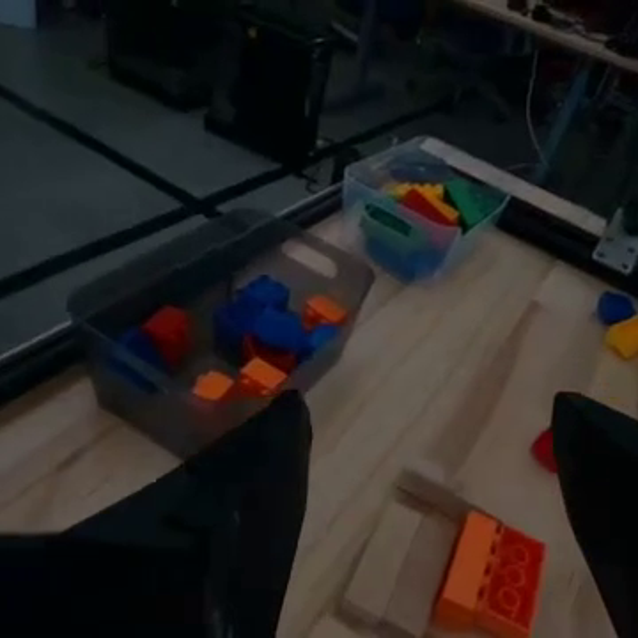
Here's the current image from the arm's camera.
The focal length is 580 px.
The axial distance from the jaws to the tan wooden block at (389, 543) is 193 mm.
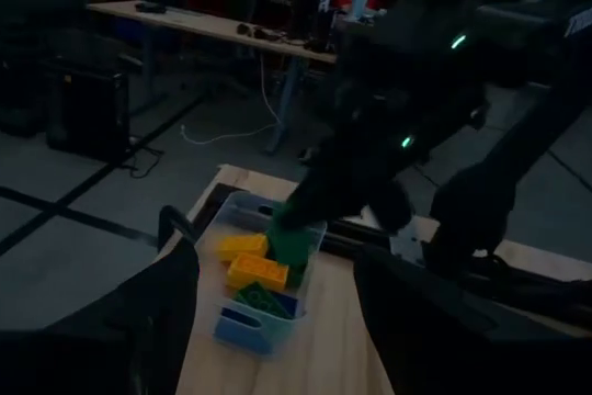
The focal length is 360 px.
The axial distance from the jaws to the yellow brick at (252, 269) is 280 mm.
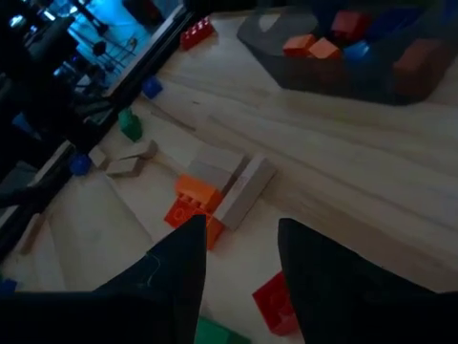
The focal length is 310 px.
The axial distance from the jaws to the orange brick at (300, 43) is 278 mm.
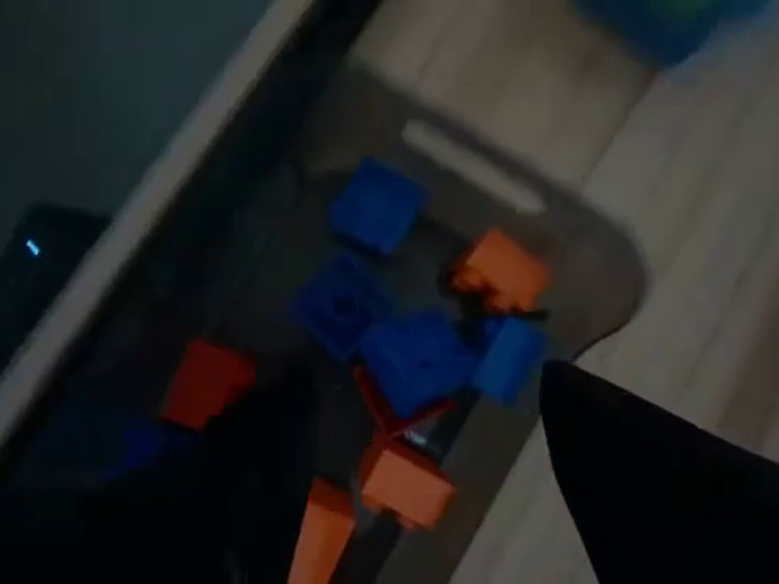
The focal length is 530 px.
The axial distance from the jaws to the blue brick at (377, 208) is 119 mm.
